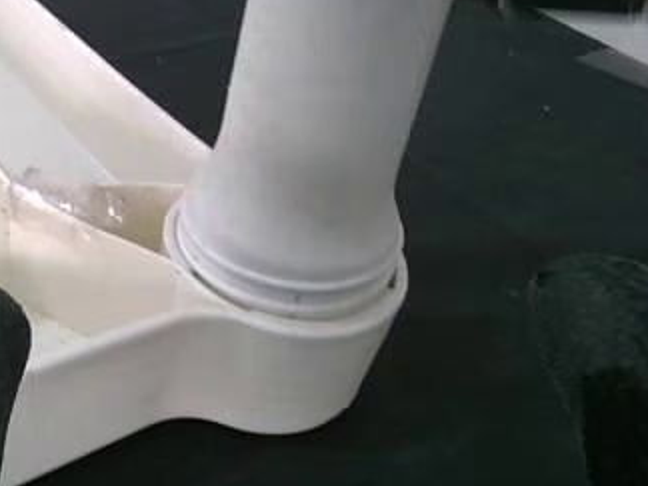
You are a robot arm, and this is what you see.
the point at (x=541, y=227) depth value: 286 millimeters
range to the point at (x=277, y=433): 183 millimeters
direct distance the point at (x=619, y=291)–the point at (x=277, y=433): 108 millimeters
